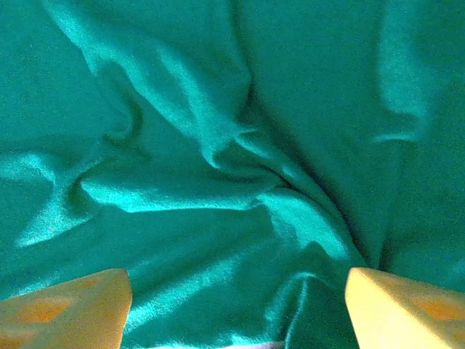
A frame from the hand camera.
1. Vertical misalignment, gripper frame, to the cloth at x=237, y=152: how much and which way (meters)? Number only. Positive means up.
0.020
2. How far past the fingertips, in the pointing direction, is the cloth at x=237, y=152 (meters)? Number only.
0.066
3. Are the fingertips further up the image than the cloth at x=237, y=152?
no
